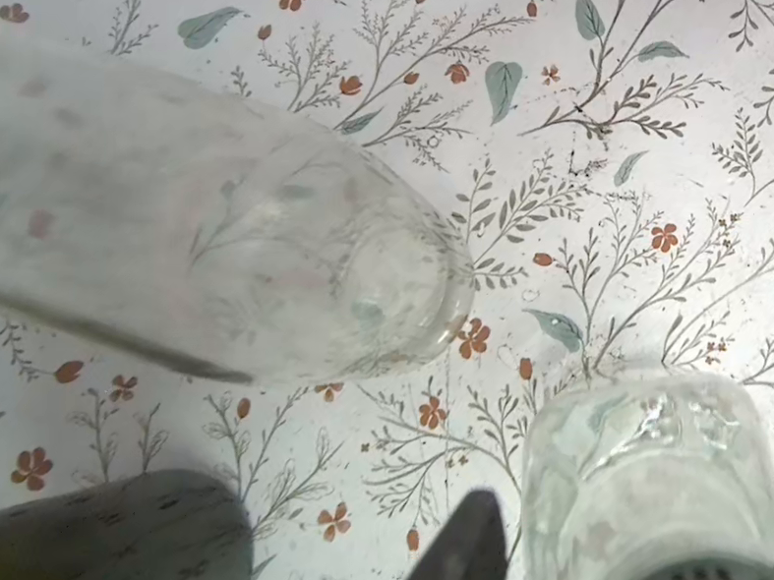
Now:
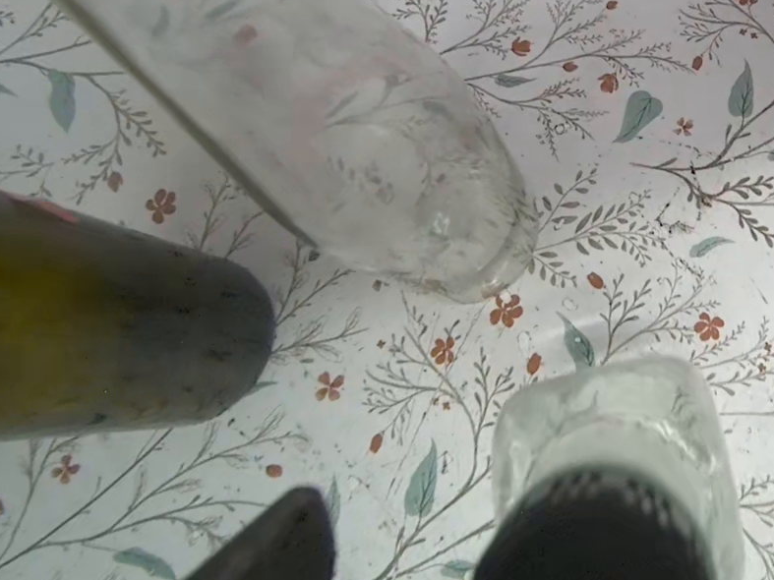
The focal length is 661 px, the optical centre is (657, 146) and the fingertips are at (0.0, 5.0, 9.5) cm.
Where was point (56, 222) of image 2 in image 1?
out of view
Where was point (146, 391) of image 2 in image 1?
out of view
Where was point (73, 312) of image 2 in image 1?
out of view
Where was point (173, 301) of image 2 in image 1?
[107, 547]
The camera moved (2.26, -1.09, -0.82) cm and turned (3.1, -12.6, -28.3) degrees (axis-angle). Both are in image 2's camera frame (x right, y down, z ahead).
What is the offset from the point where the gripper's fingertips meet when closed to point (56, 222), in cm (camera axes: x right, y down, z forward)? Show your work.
Same point in image 1: out of view, so can't triangulate
Depth ≈ 22.5 cm
Right of the camera ≈ -20.4 cm
Down from the camera ≈ 2.4 cm
From the fingertips = (right, down, depth) - fingertips = (-20.4, 2.4, 22.5) - (0.0, 5.0, 9.5) = (-20.4, -2.6, 13.0) cm
Would closing now pinch that exact spot? no
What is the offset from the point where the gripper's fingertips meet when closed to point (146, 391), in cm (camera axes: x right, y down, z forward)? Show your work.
Same point in image 1: out of view, so can't triangulate
Depth ≈ 26.2 cm
Right of the camera ≈ -20.2 cm
Down from the camera ≈ 9.1 cm
From the fingertips = (right, down, depth) - fingertips = (-20.2, 9.1, 26.2) - (0.0, 5.0, 9.5) = (-20.2, 4.1, 16.7) cm
Would closing now pinch that exact spot? no
